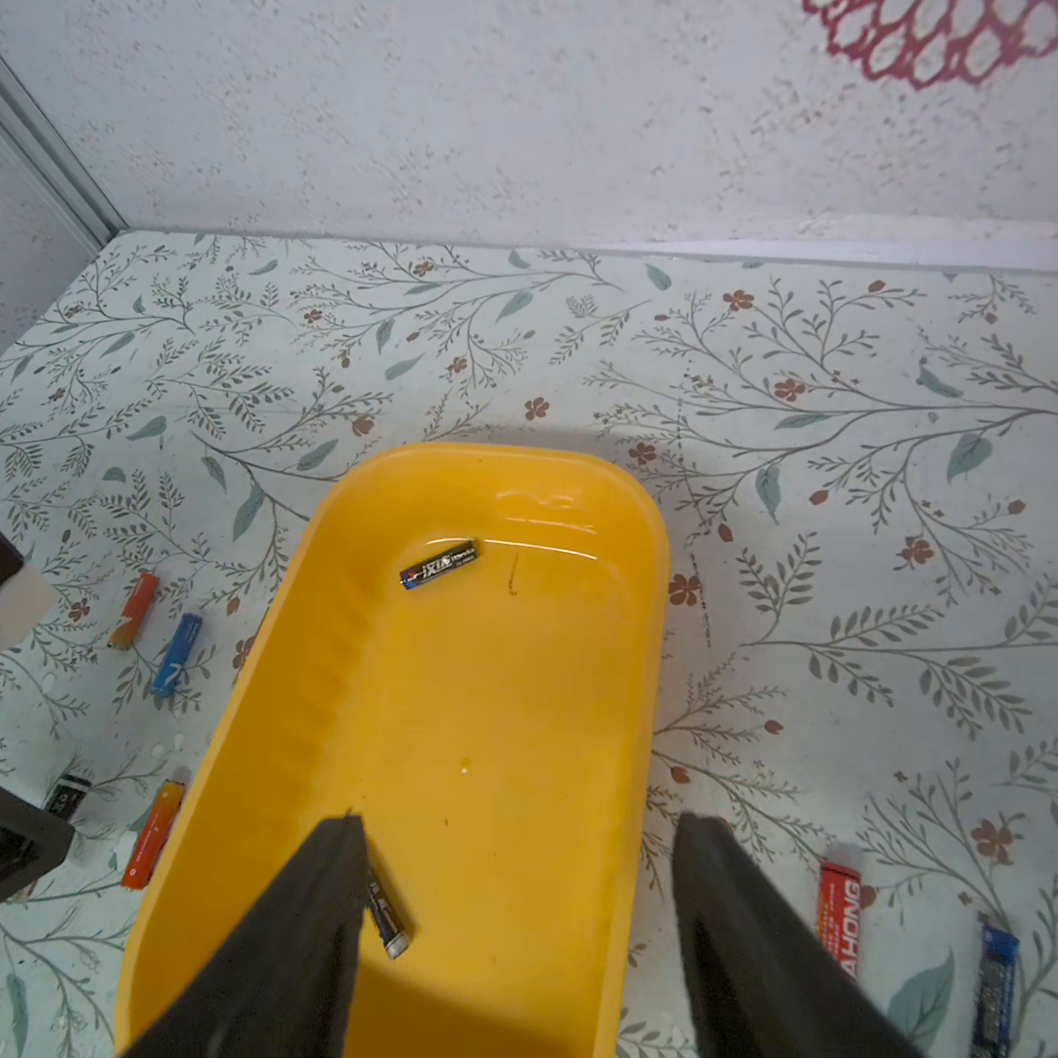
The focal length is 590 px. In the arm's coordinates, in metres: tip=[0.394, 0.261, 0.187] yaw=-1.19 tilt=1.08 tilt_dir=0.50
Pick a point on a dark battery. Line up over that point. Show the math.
Dark battery: pixel (457, 556)
Where the gripper would land: (601, 905)
Error right in the image ≈ -0.071 m
Error up in the image ≈ 0.152 m
Image right, in the arm's axes = (cos(yaw), sin(yaw)) = (cos(-1.19), sin(-1.19)) = (0.372, -0.928)
Image up, in the arm's axes = (-sin(yaw), cos(yaw)) = (0.928, 0.372)
Move = error right * image right + error up * image up = -0.071 * (0.372, -0.928) + 0.152 * (0.928, 0.372) = (0.115, 0.122) m
Target = tip + move = (0.394, 0.261) + (0.115, 0.122) = (0.509, 0.383) m
Length of the move = sqrt(0.115^2 + 0.122^2) = 0.168 m
Lined up before moving (within 0.02 m)? 0.168 >= 0.02, so no
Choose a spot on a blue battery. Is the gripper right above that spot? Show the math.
Blue battery: pixel (168, 677)
Where the gripper would land: (601, 905)
Error right in the image ≈ -0.233 m
Error up in the image ≈ 0.104 m
Image right, in the arm's axes = (cos(yaw), sin(yaw)) = (cos(-1.19), sin(-1.19)) = (0.372, -0.928)
Image up, in the arm's axes = (-sin(yaw), cos(yaw)) = (0.928, 0.372)
Move = error right * image right + error up * image up = -0.233 * (0.372, -0.928) + 0.104 * (0.928, 0.372) = (0.010, 0.255) m
Target = tip + move = (0.394, 0.261) + (0.010, 0.255) = (0.404, 0.516) m
Length of the move = sqrt(0.010^2 + 0.255^2) = 0.255 m
Lined up (within 0.02 m)? 0.255 >= 0.02, so no
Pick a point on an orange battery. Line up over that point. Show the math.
Orange battery: pixel (145, 589)
Where the gripper would land: (601, 905)
Error right in the image ≈ -0.268 m
Error up in the image ≈ 0.157 m
Image right, in the arm's axes = (cos(yaw), sin(yaw)) = (cos(-1.19), sin(-1.19)) = (0.372, -0.928)
Image up, in the arm's axes = (-sin(yaw), cos(yaw)) = (0.928, 0.372)
Move = error right * image right + error up * image up = -0.268 * (0.372, -0.928) + 0.157 * (0.928, 0.372) = (0.046, 0.307) m
Target = tip + move = (0.394, 0.261) + (0.046, 0.307) = (0.440, 0.568) m
Length of the move = sqrt(0.046^2 + 0.307^2) = 0.310 m
Lined up before moving (within 0.02 m)? 0.310 >= 0.02, so no
